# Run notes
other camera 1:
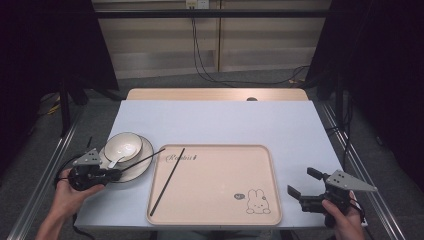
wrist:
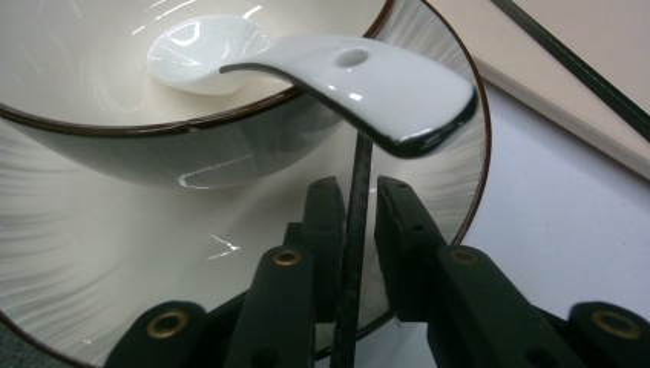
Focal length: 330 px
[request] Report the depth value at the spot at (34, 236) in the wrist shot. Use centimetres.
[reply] 11 centimeters
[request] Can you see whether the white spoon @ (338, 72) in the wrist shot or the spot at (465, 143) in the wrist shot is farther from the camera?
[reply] the spot at (465, 143) in the wrist shot
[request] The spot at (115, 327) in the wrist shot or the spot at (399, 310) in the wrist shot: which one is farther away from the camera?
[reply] the spot at (115, 327) in the wrist shot
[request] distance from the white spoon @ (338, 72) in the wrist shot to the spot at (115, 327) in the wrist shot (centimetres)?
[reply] 10 centimeters
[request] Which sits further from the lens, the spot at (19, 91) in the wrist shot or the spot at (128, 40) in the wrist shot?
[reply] the spot at (128, 40) in the wrist shot
